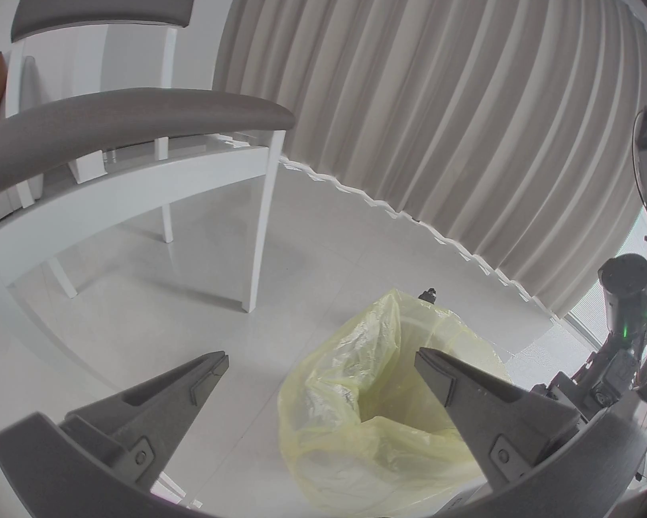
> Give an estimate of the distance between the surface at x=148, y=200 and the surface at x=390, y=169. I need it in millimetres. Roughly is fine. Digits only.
1293
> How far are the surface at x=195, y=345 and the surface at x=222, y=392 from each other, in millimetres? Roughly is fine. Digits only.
120
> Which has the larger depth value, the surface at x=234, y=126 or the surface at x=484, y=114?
surface at x=484, y=114
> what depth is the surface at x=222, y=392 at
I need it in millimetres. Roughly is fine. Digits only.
339
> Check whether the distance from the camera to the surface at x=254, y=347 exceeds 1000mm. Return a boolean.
False
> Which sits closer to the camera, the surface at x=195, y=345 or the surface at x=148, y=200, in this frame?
surface at x=148, y=200
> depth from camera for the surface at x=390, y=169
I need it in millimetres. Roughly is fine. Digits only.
1186
